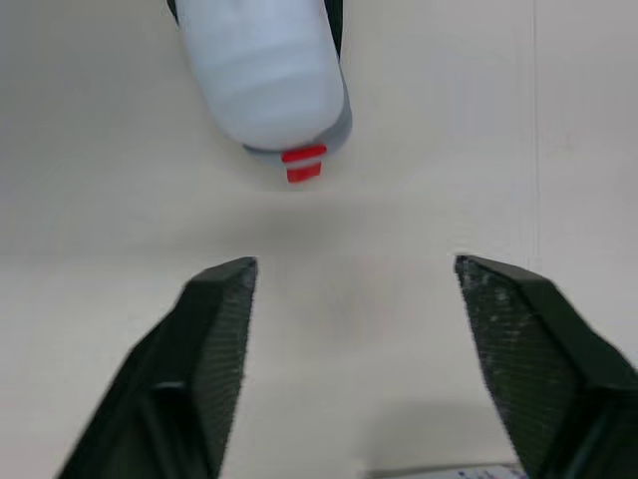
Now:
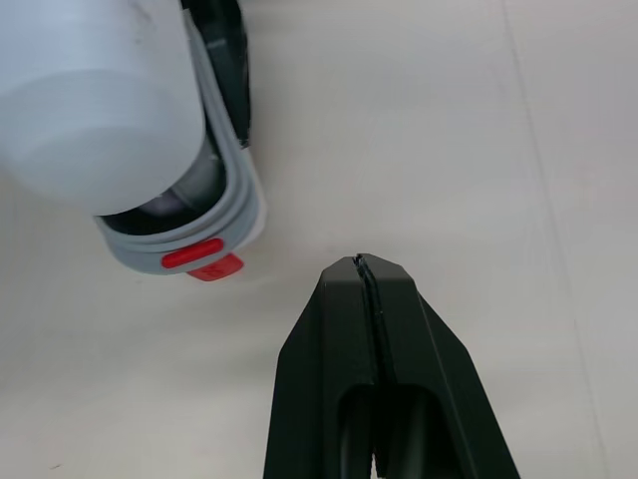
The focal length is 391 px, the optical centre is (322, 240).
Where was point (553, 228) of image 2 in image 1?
[546, 185]
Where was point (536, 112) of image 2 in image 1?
[551, 81]
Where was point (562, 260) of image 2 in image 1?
[547, 213]
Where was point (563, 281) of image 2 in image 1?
[545, 231]
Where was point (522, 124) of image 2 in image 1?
[537, 91]
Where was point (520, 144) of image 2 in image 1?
[532, 108]
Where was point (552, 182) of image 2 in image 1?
[552, 146]
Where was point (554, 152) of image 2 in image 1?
[559, 120]
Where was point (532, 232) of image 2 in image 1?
[528, 186]
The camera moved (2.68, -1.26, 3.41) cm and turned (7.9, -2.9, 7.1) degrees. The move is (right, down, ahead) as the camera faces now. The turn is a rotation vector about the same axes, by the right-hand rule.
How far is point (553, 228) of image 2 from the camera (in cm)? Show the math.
Same point in image 1: (546, 185)
Lens distortion: small
With the camera's turn undone = (546, 185) rotated by (-7.9, 2.9, -7.1) degrees = (564, 209)
Parallax in y = 209 - 228 = -19 px
Pixels from centre = 209 - 240 = -31 px
Depth = (focal length * move down - pixels from centre * move ahead) / parallax = (391 * (-1.26) - (-31) * 3.41) / (-19) = (-492.66 - (-105.71)) / (-19) = -386.95 / (-19) = 20.4 cm
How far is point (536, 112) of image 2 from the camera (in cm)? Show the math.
Same point in image 1: (551, 81)
Lens distortion: small
With the camera's turn undone = (551, 81) rotated by (-7.9, 2.9, -7.1) degrees = (548, 110)
Parallax in x = 548 - 536 = 12 px
Pixels from centre = 548 - 322 = 226 px
Depth = (focal length * move right - pixels from centre * move ahead) / parallax = (391 * 2.68 - 226 * 3.41) / 12 = (1047.88 - 770.66) / 12 = 277.22 / 12 = 23.1 cm
